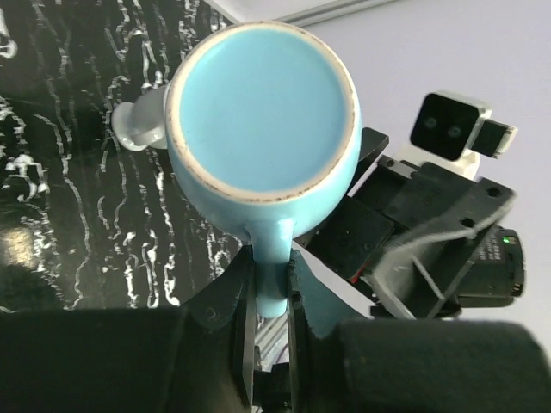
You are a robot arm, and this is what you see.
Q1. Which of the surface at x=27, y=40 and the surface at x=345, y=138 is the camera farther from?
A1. the surface at x=27, y=40

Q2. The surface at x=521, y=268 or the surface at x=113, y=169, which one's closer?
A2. the surface at x=521, y=268

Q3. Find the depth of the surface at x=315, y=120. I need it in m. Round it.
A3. 0.10 meters

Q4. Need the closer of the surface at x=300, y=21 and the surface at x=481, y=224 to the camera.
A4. the surface at x=481, y=224

